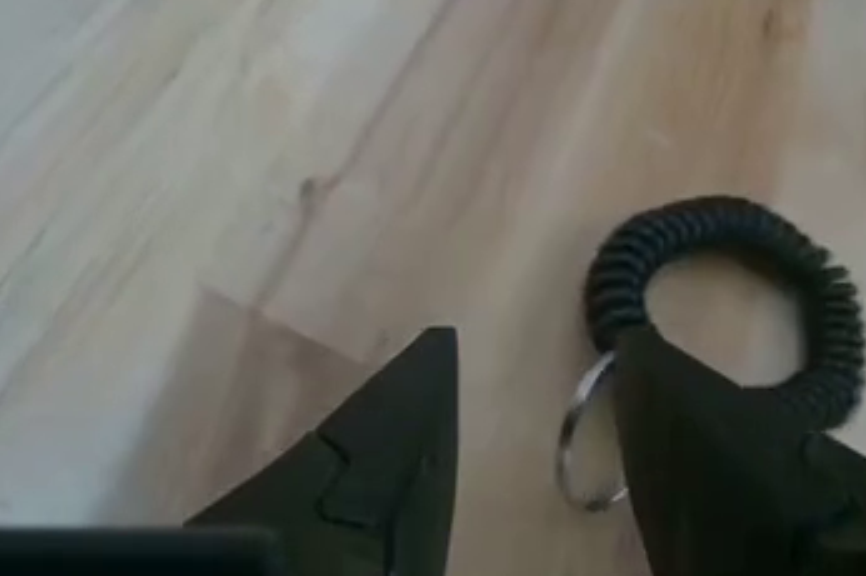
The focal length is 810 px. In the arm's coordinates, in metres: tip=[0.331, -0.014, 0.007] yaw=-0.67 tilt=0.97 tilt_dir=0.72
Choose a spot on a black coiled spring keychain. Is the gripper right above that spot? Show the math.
Black coiled spring keychain: pixel (727, 281)
Where the gripper would land: (508, 414)
Gap right in the picture ≈ 0.042 m
Gap up in the picture ≈ 0.029 m
Picture right, in the arm's axes = (cos(yaw), sin(yaw)) = (cos(-0.67), sin(-0.67)) = (0.784, -0.621)
Picture up, in the arm's axes = (-sin(yaw), cos(yaw)) = (0.621, 0.784)
Move = gap right * picture right + gap up * picture up = 0.042 * (0.784, -0.621) + 0.029 * (0.621, 0.784) = (0.051, -0.003) m
Target = tip + move = (0.331, -0.014) + (0.051, -0.003) = (0.382, -0.017) m
Distance to move = sqrt(0.051^2 + (-0.003)^2) = 0.051 m
Lined up (within 0.02 m)? 0.051 >= 0.02, so no
